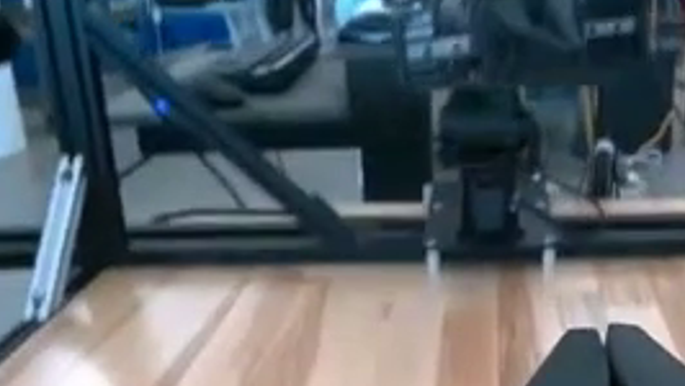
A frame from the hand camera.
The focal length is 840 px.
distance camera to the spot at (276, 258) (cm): 81.4
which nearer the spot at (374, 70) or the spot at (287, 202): spot at (287, 202)
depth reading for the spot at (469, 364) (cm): 59.1
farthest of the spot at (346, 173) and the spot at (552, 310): spot at (346, 173)
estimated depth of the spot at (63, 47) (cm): 77.2
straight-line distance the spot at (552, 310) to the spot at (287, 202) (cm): 28.0
